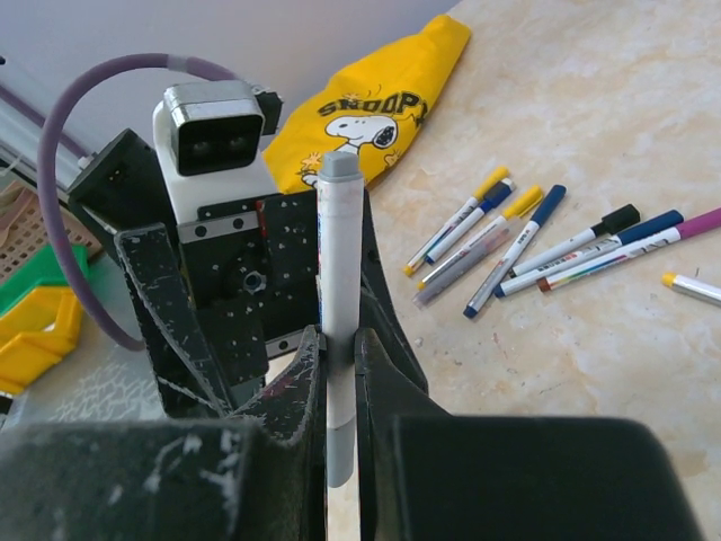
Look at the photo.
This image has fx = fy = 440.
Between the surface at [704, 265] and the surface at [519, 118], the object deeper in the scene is the surface at [519, 118].
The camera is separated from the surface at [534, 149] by 43.5 cm.
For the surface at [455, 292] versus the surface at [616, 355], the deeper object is the surface at [455, 292].
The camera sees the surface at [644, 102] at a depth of 39.4 cm.
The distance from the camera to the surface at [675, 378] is 26.8 cm.
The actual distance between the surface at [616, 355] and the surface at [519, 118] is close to 28.2 cm.
